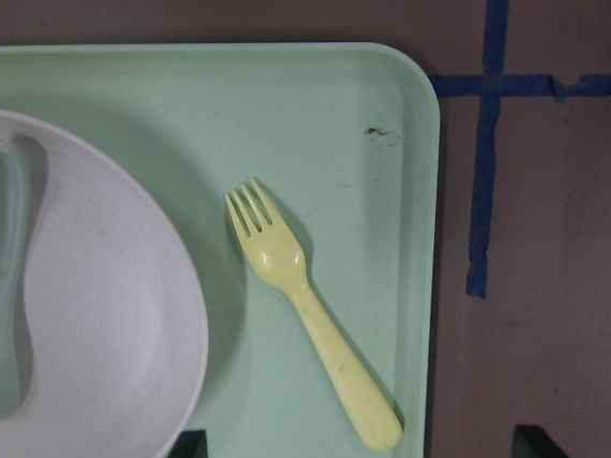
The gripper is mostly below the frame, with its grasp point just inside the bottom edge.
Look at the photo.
How far do I need to slide sideways to line up with the plate at pixel <110, 328>?
a) 4.7 inches left
b) 4.7 inches right
a
Is the plate at pixel <110, 328> still farther away than 2 inches along the line the tool tip is pointing?
a) Yes
b) No
a
The plate at pixel <110, 328>: how far above or below the gripper axis, as the wrist camera sees it?
0.5 inches up
To get the tool pointing straight at the tray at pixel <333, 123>, which way do I go and by how much?
a) 0.3 inches left, 4.5 inches down
b) 0.3 inches left, 4.5 inches up
b
